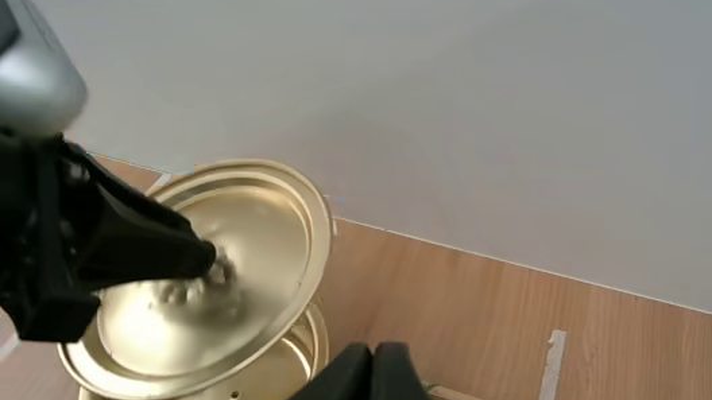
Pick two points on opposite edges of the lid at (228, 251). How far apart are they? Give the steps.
Real size ≈ 16.4 cm
Edges: (139, 399), (280, 165)
Size in the image = sqrt((280 - 139)^2 + (399 - 165)^2) = 273 px
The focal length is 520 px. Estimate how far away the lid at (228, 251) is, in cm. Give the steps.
Depth = focal length * real size / size in the image = 520 * 16.4 / 273 = 31.2 cm
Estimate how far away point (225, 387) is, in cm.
41.8
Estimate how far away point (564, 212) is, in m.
0.43
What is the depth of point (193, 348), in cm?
28.7
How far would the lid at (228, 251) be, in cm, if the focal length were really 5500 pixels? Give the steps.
Depth = focal length * real size / size in the image = 5500 * 16.4 / 273 = 330.4 cm
